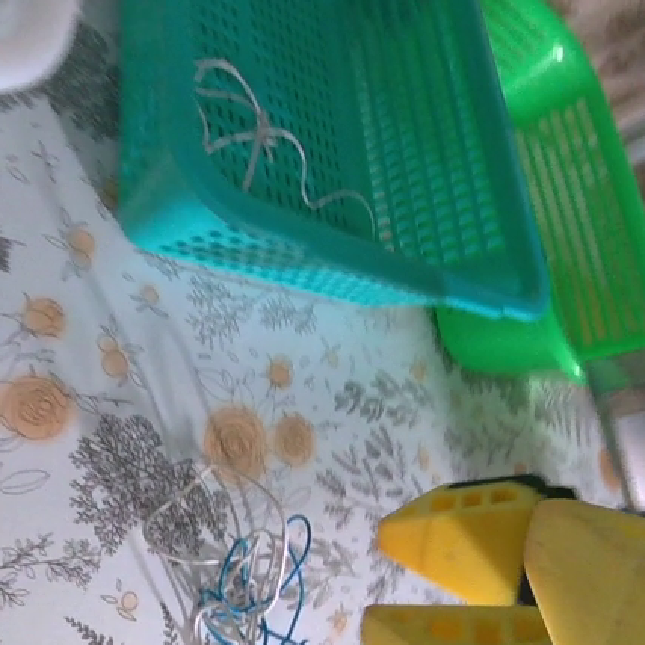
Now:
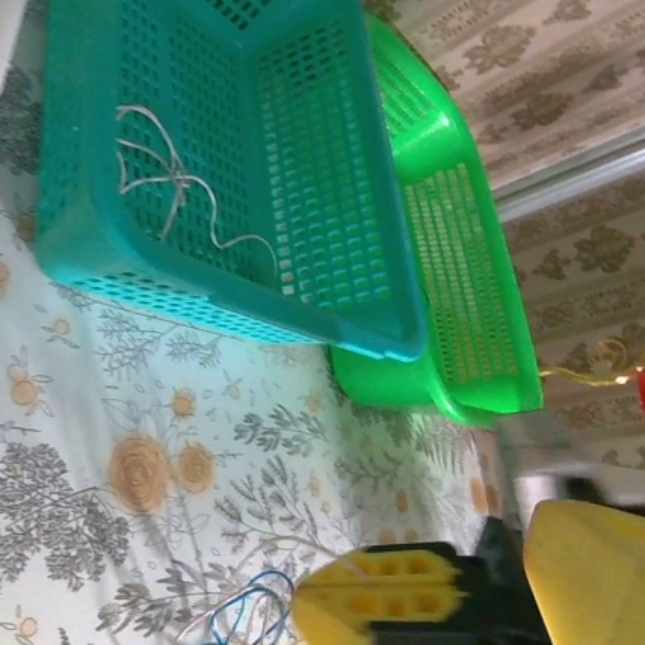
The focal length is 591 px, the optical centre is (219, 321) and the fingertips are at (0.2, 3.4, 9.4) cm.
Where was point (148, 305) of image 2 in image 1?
[239, 270]
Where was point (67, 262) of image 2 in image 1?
[152, 225]
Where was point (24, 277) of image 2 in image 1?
[110, 245]
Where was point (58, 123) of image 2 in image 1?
[136, 84]
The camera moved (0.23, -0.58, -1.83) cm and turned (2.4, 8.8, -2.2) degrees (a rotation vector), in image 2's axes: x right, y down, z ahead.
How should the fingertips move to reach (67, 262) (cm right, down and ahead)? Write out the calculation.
In image 1: (152, 225)
Lens distortion: small
Corrected for the turn = (152, 225) rotated by (-2.4, -8.8, 2.2) degrees = (62, 244)
Parallax in y = 244 − 262 = -18 px
Pixels from centre = 244 − 321 = -77 px
Depth = (focal length × move down − pixels from centre × move ahead) / parallax = (591 × (-0.58) − (-77) × (-1.83)) / (-18) = (-342.78 − 140.91) / (-18) = -483.69 / (-18) = 26.9 cm
Right of the camera = (x − centre x) × depth / focal length = (67 − 219) × 26.9 / 591 = -6.9 cm
Down from the camera = (y − centre y) × depth / focal length = (262 − 321) × 26.9 / 591 = -2.7 cm
Offset = (right, down, depth) − fingertips = (-6.9, -2.7, 26.9) − (0.2, 3.4, 9.4) = (-7.1, -6.1, 17.5) cm
Between the fingers? no
